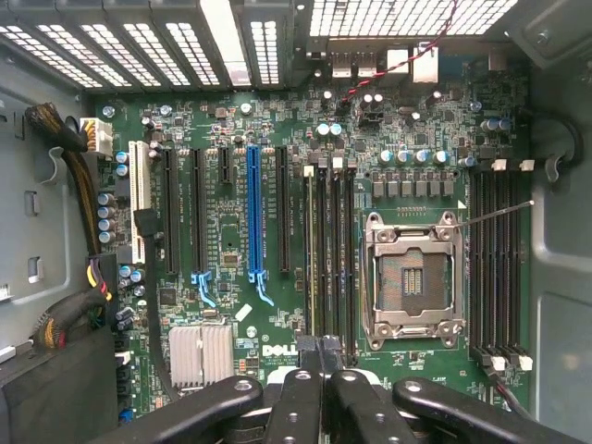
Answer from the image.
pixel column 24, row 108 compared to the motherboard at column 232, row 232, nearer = Pixel column 24, row 108
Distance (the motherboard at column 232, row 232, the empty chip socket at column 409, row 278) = 13.6 centimetres
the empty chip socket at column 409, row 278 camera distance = 27.1 centimetres
